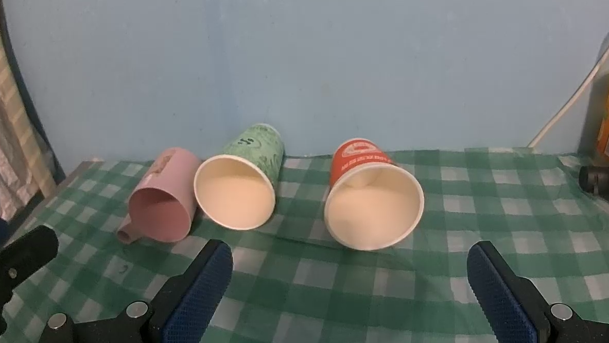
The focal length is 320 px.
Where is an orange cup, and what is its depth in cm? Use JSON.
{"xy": [370, 199], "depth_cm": 30.2}
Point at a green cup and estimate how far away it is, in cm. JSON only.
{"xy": [242, 183], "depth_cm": 35.0}
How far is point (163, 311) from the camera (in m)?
0.066
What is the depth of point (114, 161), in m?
0.453
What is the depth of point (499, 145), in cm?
41.3
